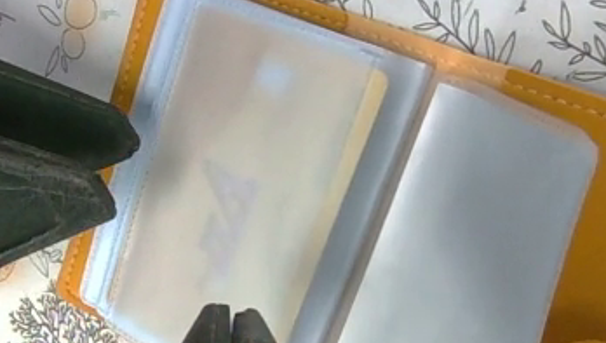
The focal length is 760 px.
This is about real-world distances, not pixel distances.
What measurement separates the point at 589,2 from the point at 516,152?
0.035 meters

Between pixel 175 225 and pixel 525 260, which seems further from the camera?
pixel 175 225

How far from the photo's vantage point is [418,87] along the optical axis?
165 mm

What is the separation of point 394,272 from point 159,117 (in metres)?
0.075

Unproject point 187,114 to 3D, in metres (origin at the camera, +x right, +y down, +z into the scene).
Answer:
(-0.030, -0.014, 0.192)

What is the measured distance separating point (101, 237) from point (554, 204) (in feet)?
0.399

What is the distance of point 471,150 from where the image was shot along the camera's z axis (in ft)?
0.525

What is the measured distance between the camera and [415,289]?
164 mm

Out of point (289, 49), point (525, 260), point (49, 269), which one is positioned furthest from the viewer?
point (49, 269)

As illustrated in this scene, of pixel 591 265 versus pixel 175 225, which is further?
pixel 175 225

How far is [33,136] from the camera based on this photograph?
184 mm

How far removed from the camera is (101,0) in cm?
22.0

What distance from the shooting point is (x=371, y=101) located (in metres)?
0.168

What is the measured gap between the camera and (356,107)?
0.170m

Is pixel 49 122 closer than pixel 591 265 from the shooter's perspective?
No

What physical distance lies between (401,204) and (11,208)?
0.085 meters

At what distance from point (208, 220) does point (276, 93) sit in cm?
3.7

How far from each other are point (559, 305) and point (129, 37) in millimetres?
130

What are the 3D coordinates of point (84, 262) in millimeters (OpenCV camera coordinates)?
(-65, 27, 219)

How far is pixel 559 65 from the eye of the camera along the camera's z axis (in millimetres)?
164

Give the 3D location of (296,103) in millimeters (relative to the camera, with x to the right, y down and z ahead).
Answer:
(-2, -15, 176)

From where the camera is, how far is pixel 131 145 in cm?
18.7

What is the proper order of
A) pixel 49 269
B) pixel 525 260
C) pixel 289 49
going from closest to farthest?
1. pixel 525 260
2. pixel 289 49
3. pixel 49 269
